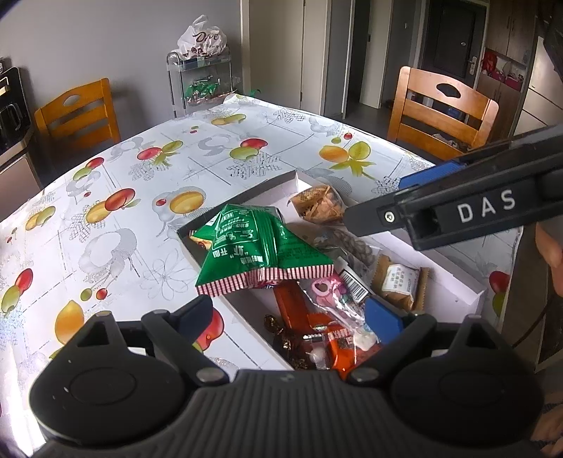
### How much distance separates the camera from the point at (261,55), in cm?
175.4cm.

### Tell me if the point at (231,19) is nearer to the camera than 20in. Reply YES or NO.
NO.

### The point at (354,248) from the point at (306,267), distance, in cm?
9.7cm.

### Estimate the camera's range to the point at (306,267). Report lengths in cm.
21.5cm.

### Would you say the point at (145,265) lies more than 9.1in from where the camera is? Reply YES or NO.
YES.

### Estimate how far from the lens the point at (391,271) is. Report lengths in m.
0.245m.

